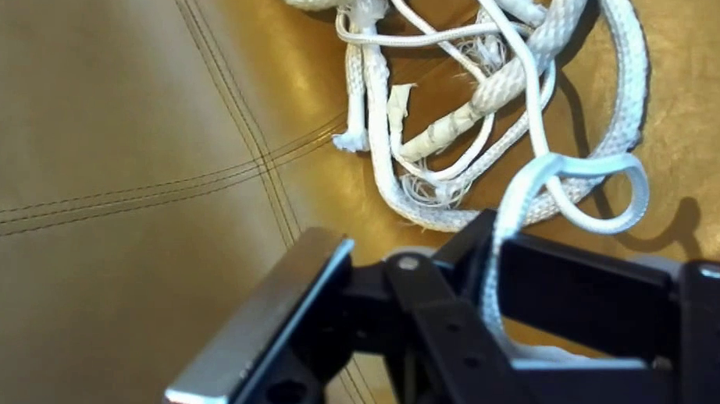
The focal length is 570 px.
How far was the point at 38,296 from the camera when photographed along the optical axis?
310 mm

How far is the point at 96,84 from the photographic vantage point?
1.197ft

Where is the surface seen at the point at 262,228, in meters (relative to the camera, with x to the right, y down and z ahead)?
(-0.066, 0.018, 0.397)

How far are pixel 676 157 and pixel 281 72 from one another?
10.58 inches

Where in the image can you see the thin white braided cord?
(534, 102)

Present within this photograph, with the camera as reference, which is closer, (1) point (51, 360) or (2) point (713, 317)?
(2) point (713, 317)

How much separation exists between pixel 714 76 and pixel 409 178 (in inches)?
7.31

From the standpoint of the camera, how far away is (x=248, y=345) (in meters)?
0.101

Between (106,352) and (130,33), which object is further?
(130,33)

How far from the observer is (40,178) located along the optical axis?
328mm

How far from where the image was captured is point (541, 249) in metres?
0.137

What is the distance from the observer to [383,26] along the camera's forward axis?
1.259ft

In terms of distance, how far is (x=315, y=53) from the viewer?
1.358ft

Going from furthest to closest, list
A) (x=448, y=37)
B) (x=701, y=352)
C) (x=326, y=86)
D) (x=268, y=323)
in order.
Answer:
(x=326, y=86)
(x=448, y=37)
(x=268, y=323)
(x=701, y=352)

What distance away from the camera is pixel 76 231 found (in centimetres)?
33.1

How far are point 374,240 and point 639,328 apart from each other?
10.83 inches

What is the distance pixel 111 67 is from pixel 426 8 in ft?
0.680

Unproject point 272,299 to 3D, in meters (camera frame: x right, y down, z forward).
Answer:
(-0.017, 0.019, 0.116)
